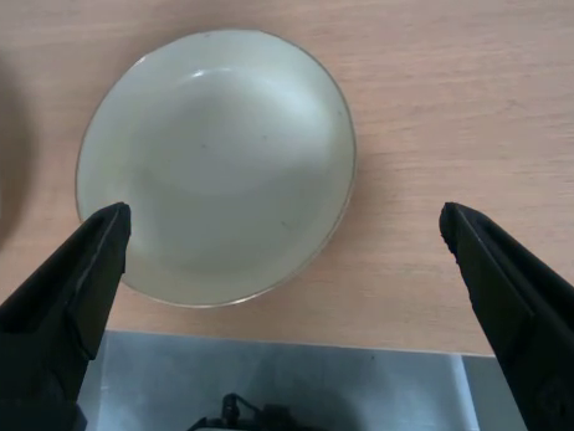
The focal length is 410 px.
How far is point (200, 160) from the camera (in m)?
0.248
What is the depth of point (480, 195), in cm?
20.7
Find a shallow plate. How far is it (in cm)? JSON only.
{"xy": [219, 148], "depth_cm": 24.7}
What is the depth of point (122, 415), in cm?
103.7
